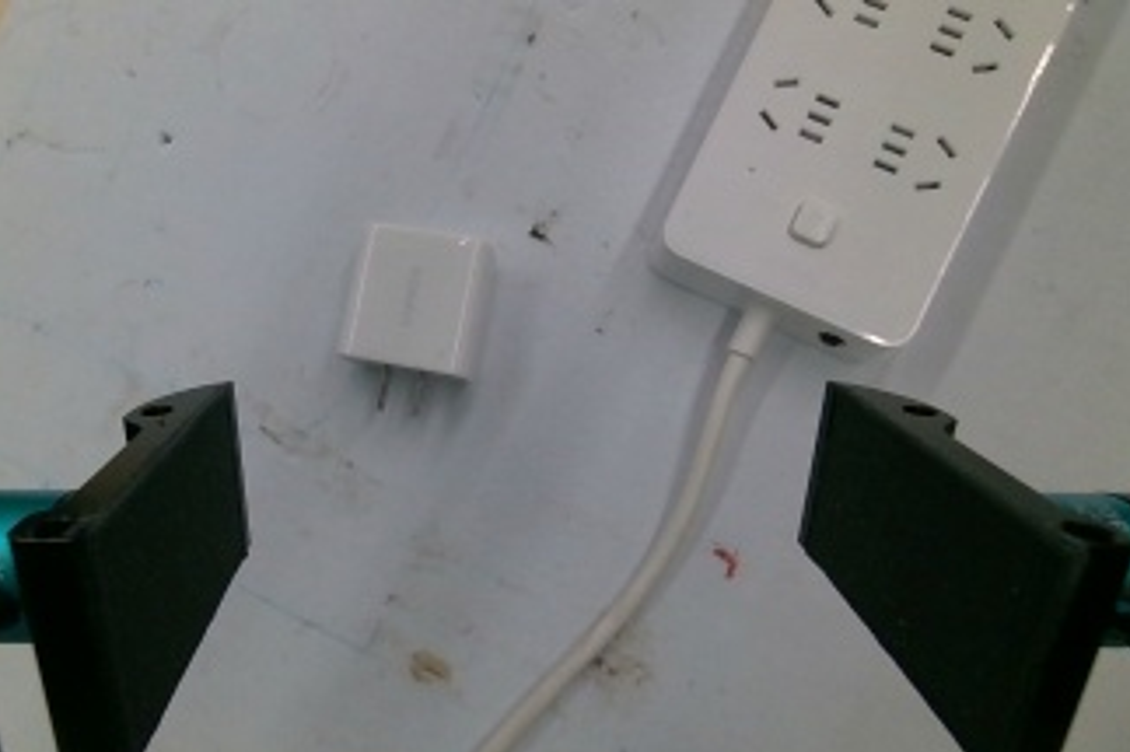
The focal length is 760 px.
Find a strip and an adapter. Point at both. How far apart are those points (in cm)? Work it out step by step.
Strip: pixel (872, 141), depth ≈ 24.1 cm
Adapter: pixel (418, 302), depth ≈ 26.4 cm
Difference across the image ≈ 15.4 cm
Depth difference = 26.4 - 24.1 = 2.3 cm
Straight-line distance = √(difference across the image² + depth difference²) = √(15.4² + 2.3²) = 15.6 cm
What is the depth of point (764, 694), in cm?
25.9
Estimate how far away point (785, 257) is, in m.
0.241
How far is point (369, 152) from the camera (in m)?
0.290
